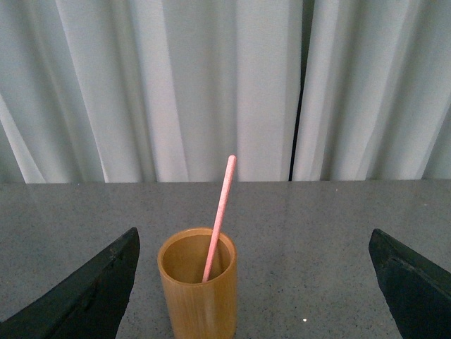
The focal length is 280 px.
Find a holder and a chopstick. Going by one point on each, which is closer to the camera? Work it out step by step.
Holder: at (198, 291), depth: about 26.5 cm
Chopstick: at (219, 217), depth: about 31.2 cm
Compare the depths: 26.5 < 31.2
Answer: holder
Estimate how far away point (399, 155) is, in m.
0.663
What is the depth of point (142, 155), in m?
0.678
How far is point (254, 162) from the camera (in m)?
0.647
